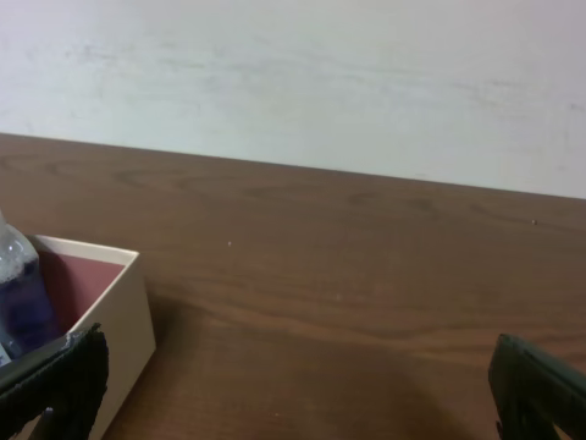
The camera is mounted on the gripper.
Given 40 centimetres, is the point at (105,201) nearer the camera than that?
nope
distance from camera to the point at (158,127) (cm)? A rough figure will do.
63 centimetres
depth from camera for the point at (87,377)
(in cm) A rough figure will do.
9 centimetres
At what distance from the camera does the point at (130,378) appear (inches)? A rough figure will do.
11 inches
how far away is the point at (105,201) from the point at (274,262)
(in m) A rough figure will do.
0.25 metres
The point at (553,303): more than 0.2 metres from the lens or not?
yep
